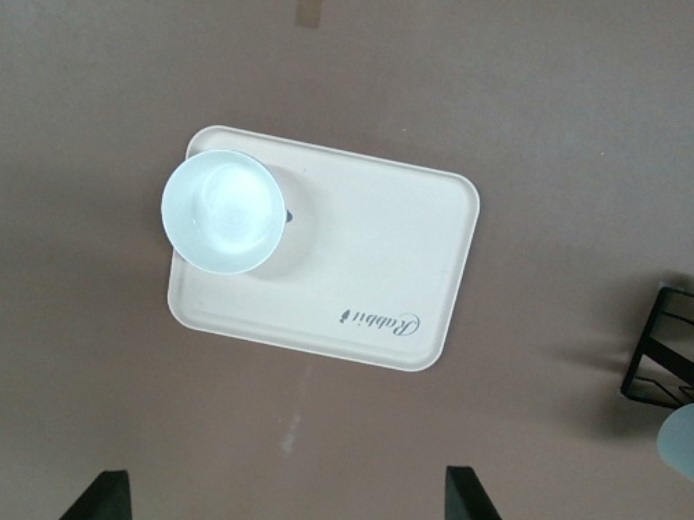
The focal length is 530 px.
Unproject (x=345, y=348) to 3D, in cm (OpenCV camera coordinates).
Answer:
(-0.2, 9.9, 59.2)

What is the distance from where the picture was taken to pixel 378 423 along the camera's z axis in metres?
0.614

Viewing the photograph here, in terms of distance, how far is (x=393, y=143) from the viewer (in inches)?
21.65

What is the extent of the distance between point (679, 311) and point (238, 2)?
1.844ft

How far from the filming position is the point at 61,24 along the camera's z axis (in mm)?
522

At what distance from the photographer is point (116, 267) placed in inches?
22.54

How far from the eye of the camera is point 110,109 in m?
0.539

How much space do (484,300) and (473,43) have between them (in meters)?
0.263

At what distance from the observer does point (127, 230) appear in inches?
22.22

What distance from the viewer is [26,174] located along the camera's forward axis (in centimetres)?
55.1

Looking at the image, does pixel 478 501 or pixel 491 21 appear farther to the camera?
pixel 491 21

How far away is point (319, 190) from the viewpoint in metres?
0.557

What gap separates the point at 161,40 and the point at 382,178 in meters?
0.260

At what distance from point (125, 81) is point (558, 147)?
0.445 m

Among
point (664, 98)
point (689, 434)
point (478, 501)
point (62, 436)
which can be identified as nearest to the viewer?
point (478, 501)

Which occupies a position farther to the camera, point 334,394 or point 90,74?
point 334,394

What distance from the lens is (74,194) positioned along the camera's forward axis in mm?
556

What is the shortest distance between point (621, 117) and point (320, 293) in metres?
0.355

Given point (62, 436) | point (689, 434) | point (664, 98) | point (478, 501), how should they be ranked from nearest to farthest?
point (478, 501) → point (689, 434) → point (664, 98) → point (62, 436)

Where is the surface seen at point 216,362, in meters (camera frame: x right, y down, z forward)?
(-0.149, 0.117, 0.596)

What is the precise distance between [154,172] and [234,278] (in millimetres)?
139

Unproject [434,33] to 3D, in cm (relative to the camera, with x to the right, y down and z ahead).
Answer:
(8.5, -22.0, 52.9)

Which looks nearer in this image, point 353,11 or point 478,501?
point 478,501
